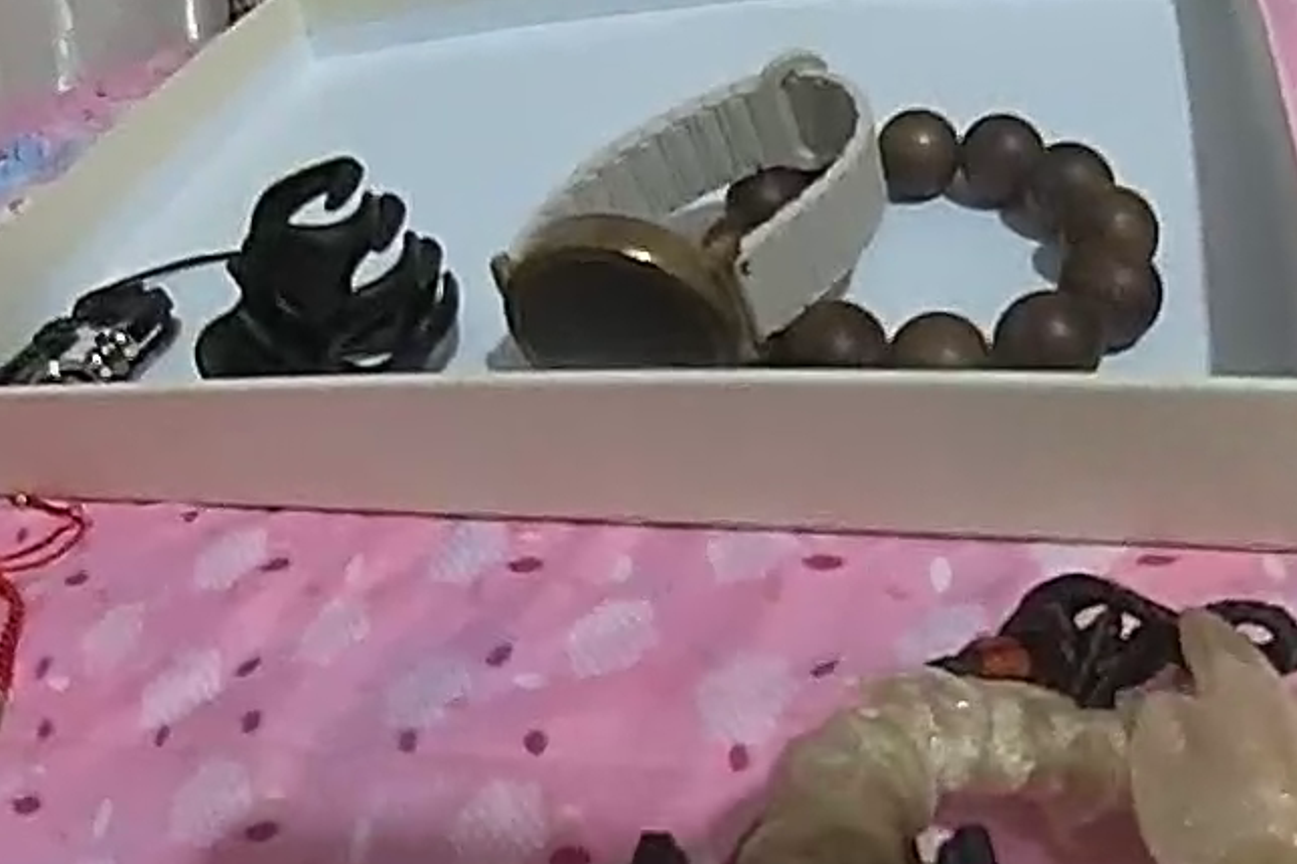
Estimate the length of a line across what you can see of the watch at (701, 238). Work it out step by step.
True size ≈ 7.3 cm
Endpoints: (512, 333), (876, 151)
Apparent size = √((876 − 512)² + (333 − 151)²) = 407 px
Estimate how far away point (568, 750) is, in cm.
17.7
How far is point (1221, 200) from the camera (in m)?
0.25
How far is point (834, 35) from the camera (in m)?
0.34
